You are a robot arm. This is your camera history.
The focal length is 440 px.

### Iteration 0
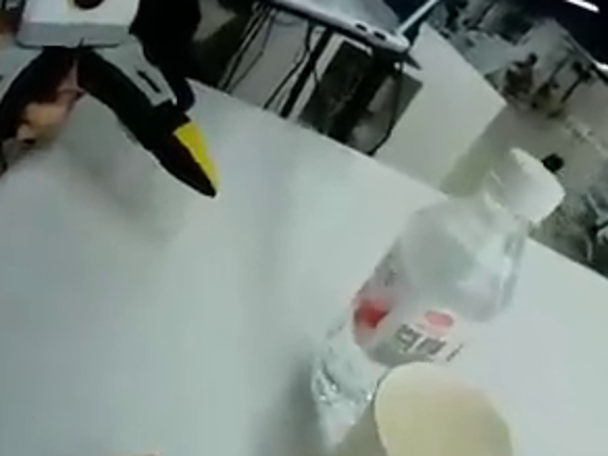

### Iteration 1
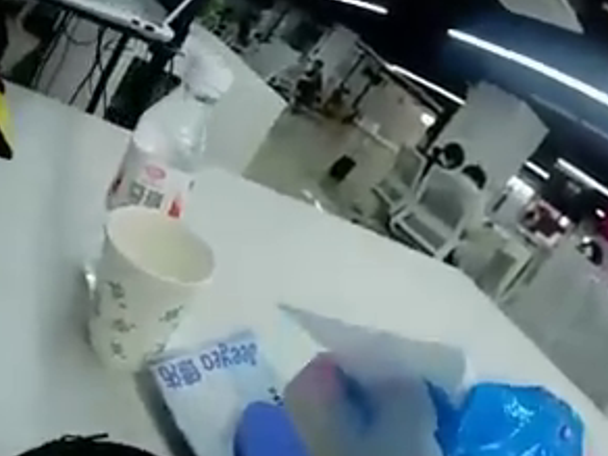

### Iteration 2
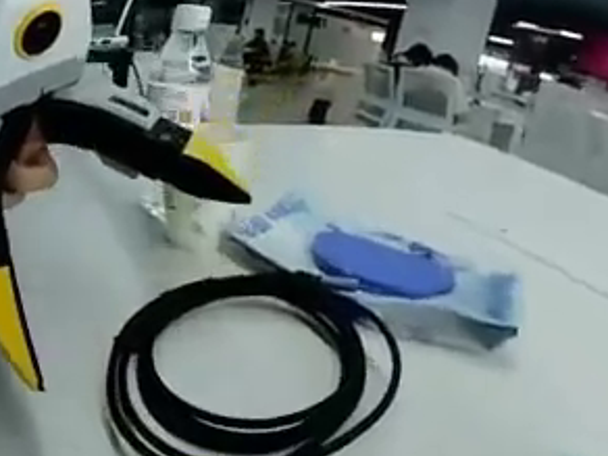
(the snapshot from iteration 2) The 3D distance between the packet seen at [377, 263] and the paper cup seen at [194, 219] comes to 137 millimetres.
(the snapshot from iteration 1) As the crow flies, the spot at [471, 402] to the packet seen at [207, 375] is 190 millimetres.
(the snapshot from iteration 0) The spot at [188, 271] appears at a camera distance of 290 millimetres.
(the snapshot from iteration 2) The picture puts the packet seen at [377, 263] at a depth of 318 millimetres.
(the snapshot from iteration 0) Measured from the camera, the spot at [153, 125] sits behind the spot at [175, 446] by 73 millimetres.
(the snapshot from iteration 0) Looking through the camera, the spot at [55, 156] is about 313 millimetres away.
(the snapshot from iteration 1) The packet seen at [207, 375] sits 269 millimetres from the camera.
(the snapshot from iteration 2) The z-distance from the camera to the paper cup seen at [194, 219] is 316 millimetres.
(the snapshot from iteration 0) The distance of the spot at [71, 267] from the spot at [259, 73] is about 1368 millimetres.
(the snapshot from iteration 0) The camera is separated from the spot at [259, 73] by 1499 millimetres.
